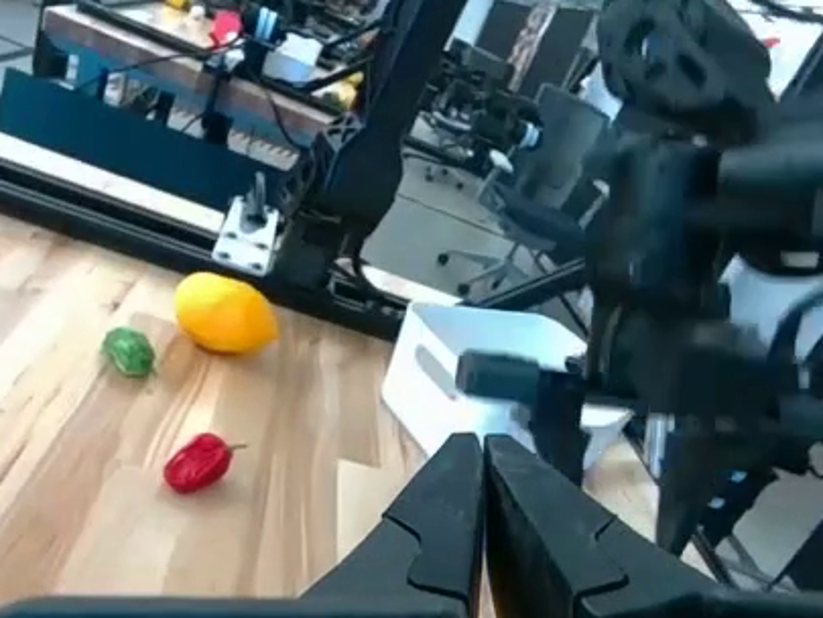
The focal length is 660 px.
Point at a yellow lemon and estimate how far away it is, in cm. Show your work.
Position in the image: (226, 318)
Edges: (175, 313), (273, 313)
Size in the image = 273 - 175 = 98 px
Real size ≈ 7.0 cm
Distance from the camera = focal length * real size / size in the image = 660 * 7.0 / 98 = 47.1 cm
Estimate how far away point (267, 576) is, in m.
0.343
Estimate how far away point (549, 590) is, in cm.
6.7
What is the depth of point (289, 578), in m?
0.348
